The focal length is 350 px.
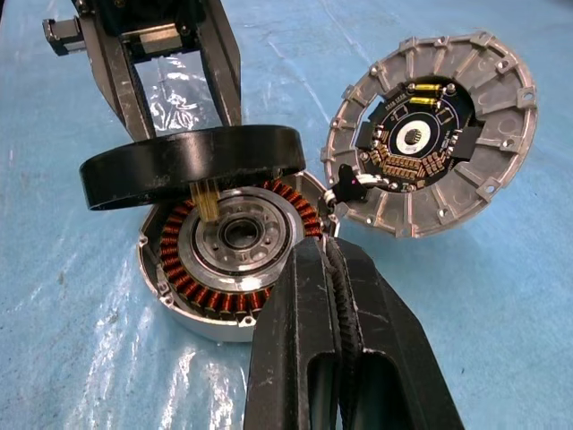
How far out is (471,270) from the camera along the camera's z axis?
188 millimetres

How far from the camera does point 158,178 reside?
10.4 cm

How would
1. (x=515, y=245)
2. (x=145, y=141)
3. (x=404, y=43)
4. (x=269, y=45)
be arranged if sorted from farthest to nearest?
(x=269, y=45)
(x=515, y=245)
(x=404, y=43)
(x=145, y=141)

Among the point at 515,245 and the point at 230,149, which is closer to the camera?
the point at 230,149

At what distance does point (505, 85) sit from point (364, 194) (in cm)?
6.6

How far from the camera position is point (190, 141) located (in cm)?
10.3

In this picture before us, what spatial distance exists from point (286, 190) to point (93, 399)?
0.413 ft

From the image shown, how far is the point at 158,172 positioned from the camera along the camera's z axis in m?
0.104

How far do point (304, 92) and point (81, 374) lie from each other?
9.21 inches

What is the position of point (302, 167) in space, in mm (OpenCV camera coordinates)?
(7, -18, 133)

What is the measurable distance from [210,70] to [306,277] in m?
0.102

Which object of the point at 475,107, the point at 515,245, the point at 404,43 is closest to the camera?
the point at 475,107

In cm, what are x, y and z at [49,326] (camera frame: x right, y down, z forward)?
(-11.3, 5.4, 16.8)

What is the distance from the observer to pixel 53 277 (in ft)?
0.600

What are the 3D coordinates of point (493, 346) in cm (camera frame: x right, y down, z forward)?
(9.9, 6.2, 16.5)

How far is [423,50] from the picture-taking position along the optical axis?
0.153 meters

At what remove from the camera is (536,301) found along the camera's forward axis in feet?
0.584

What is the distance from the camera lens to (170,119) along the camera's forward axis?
257 millimetres

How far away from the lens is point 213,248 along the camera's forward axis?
6.09 inches

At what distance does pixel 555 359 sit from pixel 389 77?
0.152 m

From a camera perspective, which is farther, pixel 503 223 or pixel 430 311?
pixel 503 223

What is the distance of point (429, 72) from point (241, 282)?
12.0cm
